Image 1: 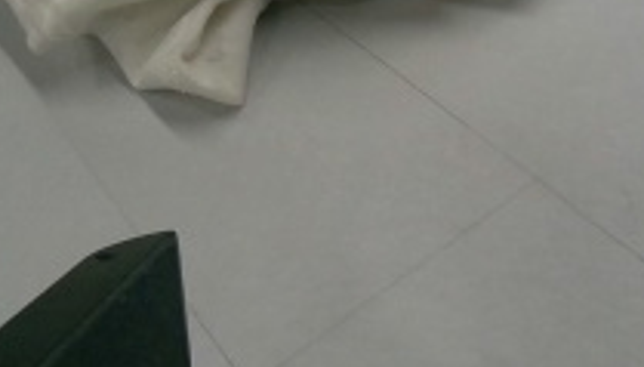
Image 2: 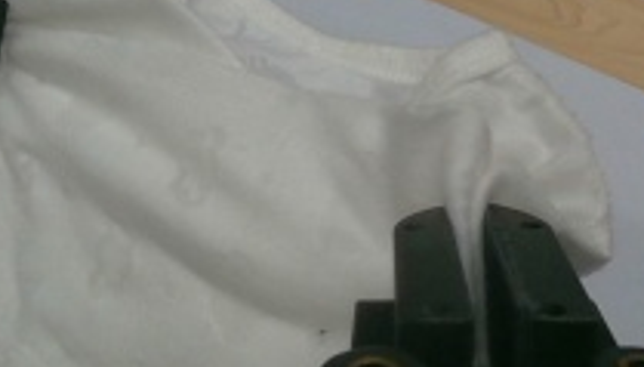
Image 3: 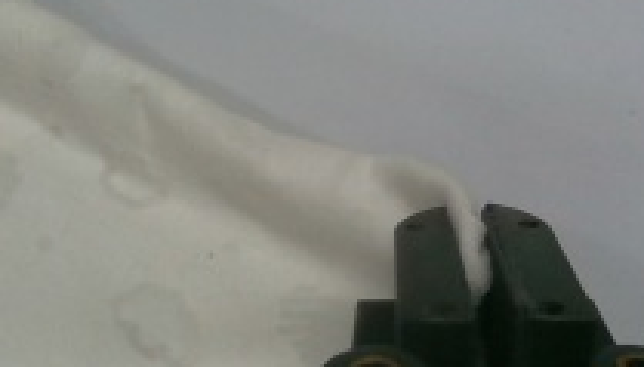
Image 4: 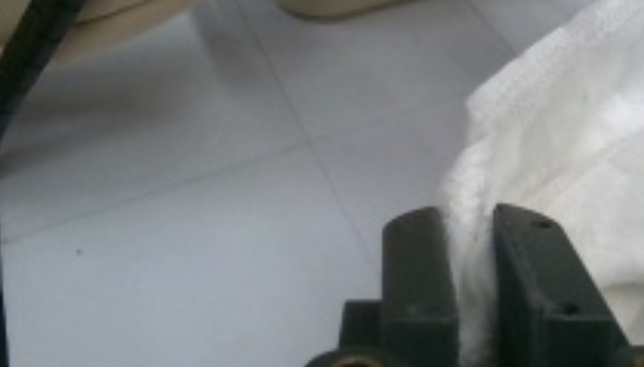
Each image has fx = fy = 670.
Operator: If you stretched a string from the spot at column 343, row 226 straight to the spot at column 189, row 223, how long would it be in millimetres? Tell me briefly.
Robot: 52mm or so.
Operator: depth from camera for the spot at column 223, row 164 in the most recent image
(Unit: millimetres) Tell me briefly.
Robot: About 245mm.
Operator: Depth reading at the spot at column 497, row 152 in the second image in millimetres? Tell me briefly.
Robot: I'd estimate 111mm.
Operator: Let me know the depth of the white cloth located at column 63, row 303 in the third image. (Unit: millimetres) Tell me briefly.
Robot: That's 155mm.
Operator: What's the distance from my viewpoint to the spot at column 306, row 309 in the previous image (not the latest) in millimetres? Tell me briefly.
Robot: 136mm.
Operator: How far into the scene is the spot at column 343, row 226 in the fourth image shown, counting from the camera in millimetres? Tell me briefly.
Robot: Roughly 220mm.
